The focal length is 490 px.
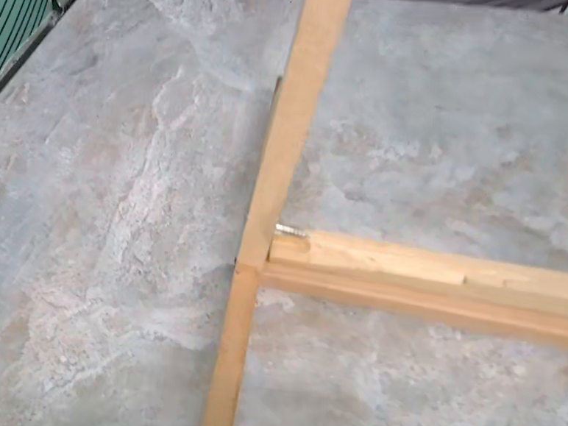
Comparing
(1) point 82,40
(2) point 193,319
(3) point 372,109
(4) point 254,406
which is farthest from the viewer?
(1) point 82,40

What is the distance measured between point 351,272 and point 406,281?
2.2cm

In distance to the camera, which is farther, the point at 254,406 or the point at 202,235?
the point at 202,235

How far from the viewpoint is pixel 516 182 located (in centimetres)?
32.3

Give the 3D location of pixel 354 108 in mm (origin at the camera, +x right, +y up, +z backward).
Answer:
(40, 62, -351)

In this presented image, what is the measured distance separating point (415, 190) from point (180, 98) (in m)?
0.158

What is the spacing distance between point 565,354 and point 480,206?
84 millimetres

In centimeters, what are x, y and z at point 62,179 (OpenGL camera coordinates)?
(-13.3, 2.0, -27.7)

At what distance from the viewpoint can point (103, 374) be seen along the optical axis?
200 mm

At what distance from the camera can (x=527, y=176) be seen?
1.075 feet

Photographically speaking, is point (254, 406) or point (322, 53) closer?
point (322, 53)

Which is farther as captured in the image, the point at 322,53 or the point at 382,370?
the point at 382,370

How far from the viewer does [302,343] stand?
229 mm

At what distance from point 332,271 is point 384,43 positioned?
23.5 centimetres

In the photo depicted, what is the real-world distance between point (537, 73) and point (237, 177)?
228mm

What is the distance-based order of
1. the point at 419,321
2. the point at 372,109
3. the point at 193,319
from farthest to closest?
the point at 372,109
the point at 419,321
the point at 193,319

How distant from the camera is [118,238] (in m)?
0.251

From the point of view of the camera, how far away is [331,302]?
24.8 cm

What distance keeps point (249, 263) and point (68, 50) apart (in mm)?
260

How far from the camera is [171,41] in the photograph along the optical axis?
0.391 metres

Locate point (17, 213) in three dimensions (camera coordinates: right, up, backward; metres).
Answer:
(-0.151, 0.001, -0.256)

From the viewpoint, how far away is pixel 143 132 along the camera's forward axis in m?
0.314

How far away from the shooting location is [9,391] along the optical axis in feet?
0.615
